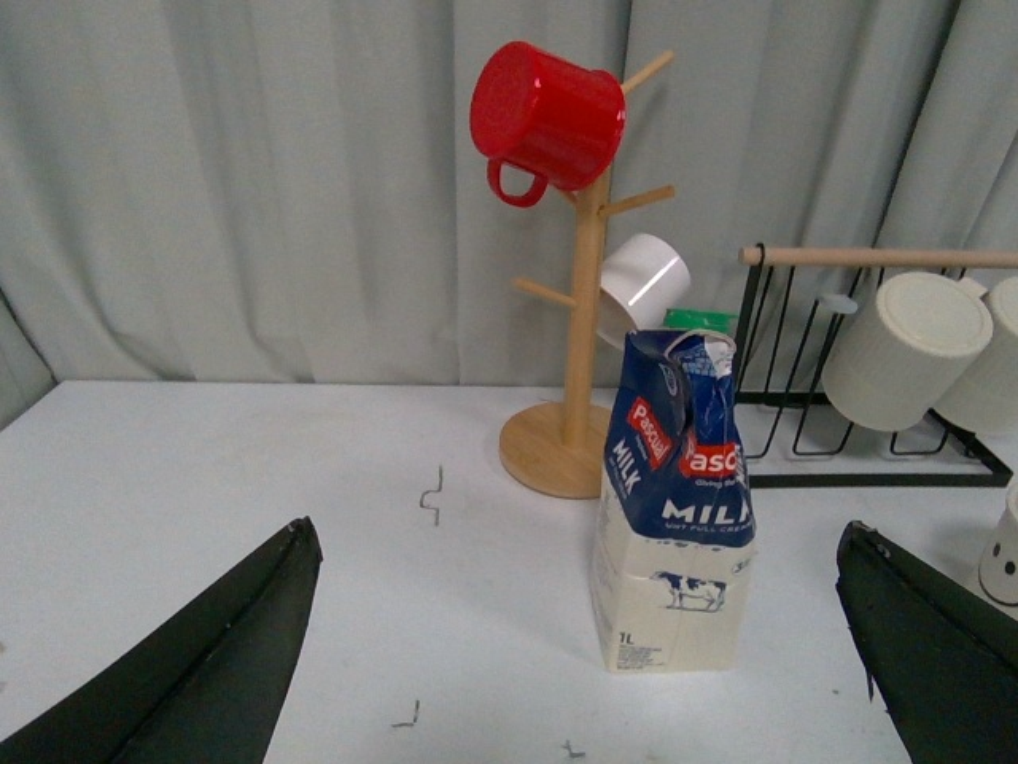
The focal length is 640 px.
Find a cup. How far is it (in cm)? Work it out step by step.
Position in the image: (546, 115)
Edge pixels: (471, 106), (613, 158)
Apparent size = √((613 - 471)² + (158 - 106)²) = 151 px
True size ≈ 9.0 cm
Depth = focal length × true size / apparent size = 640 × 9.0 / 151 = 38.1 cm
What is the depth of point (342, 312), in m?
0.570
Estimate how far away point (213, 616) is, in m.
0.075
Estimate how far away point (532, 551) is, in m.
0.448
